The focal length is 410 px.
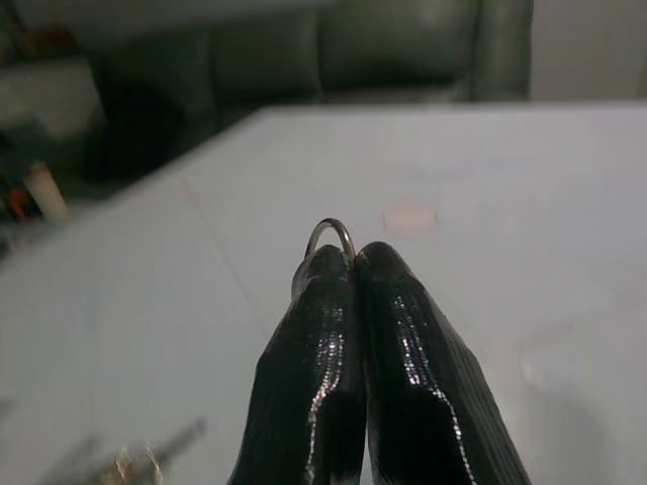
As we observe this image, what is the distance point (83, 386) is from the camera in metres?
0.257

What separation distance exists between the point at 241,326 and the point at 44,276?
234 mm

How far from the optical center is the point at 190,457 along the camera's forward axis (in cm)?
20.1

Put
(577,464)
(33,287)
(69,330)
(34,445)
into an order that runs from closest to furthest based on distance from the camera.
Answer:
(577,464)
(34,445)
(69,330)
(33,287)

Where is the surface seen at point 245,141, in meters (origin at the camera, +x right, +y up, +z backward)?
(-0.159, 0.192, -0.827)

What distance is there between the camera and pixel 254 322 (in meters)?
0.285

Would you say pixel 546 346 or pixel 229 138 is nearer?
pixel 546 346

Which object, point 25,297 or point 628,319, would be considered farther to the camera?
point 25,297

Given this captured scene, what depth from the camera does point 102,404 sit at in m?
0.241

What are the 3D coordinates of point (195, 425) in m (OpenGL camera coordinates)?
(-0.068, -0.100, -0.217)

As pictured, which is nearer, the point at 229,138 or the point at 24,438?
the point at 24,438

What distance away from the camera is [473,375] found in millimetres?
63

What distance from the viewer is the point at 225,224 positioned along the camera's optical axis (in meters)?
0.426

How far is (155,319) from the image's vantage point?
0.305 m

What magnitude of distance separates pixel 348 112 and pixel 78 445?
0.792 m

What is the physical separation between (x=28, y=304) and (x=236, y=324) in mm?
201

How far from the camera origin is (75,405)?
0.800ft

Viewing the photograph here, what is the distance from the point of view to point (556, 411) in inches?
7.75

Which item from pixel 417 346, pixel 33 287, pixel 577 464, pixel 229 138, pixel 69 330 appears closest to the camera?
pixel 417 346

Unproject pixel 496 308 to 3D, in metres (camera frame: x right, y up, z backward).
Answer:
(0.111, -0.046, -0.263)

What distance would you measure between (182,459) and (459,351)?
0.619 feet

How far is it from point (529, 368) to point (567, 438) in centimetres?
4.1

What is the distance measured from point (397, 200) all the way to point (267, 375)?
369 millimetres
